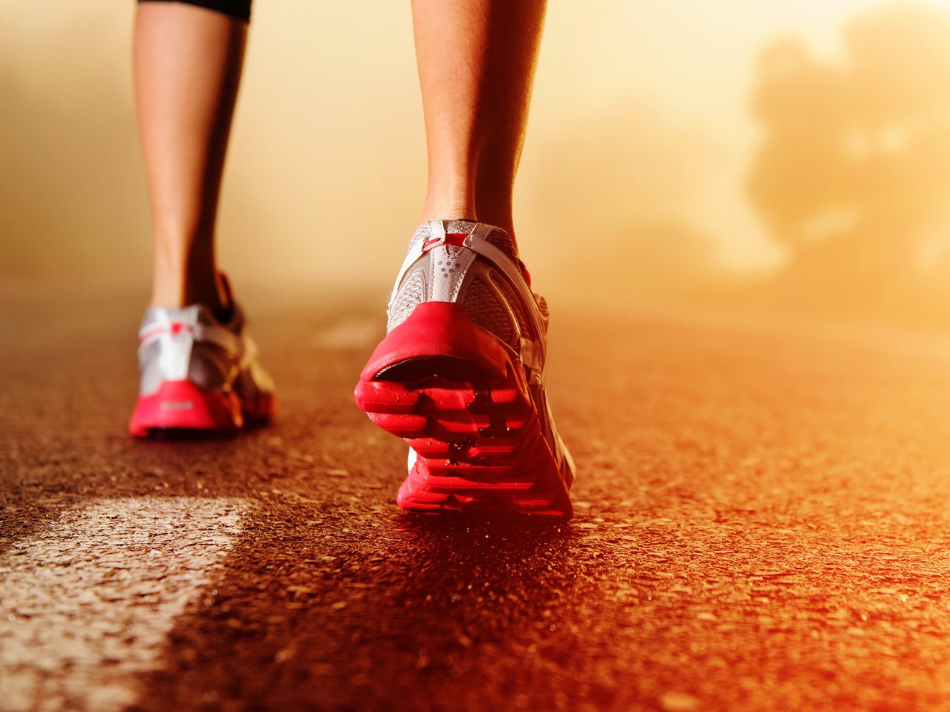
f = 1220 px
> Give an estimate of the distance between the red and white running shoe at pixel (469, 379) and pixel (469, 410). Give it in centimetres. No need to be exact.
2
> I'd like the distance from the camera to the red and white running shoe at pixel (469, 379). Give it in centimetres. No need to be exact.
73
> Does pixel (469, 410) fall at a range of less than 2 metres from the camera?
yes
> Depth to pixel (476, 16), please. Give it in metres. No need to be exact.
0.82
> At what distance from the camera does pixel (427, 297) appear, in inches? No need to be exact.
30
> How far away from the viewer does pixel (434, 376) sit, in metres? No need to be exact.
0.73
